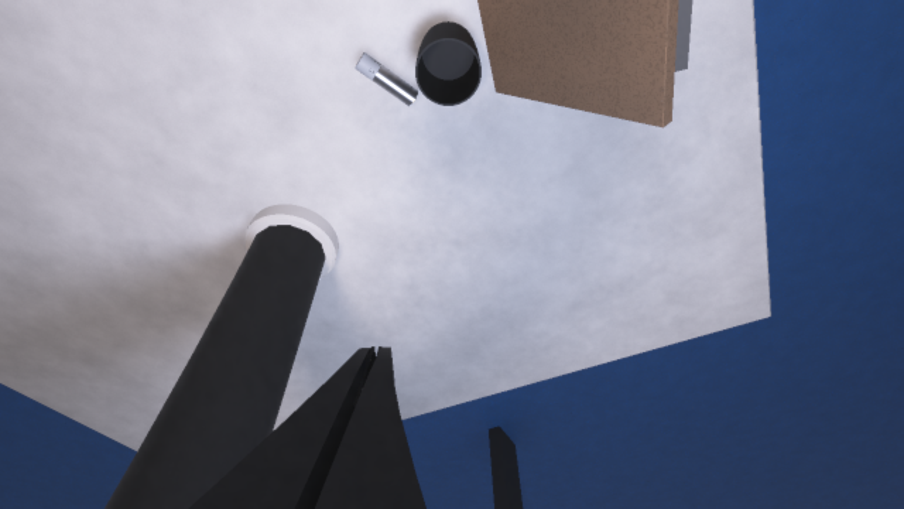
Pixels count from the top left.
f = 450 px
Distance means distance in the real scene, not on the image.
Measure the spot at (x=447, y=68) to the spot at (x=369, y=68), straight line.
5.9 cm.
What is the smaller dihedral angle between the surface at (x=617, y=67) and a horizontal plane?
52 degrees.
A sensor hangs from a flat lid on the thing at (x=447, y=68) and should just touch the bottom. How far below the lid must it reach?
4.4 cm.
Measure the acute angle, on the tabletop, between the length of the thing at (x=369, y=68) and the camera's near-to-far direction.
52 degrees.
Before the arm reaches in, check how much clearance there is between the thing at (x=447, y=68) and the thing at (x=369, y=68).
1.6 cm.
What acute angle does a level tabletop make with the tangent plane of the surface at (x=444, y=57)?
0 degrees.
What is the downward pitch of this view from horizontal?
50 degrees.
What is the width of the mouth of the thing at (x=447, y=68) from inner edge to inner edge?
4.3 cm.
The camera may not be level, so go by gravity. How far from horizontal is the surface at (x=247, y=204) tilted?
0 degrees.
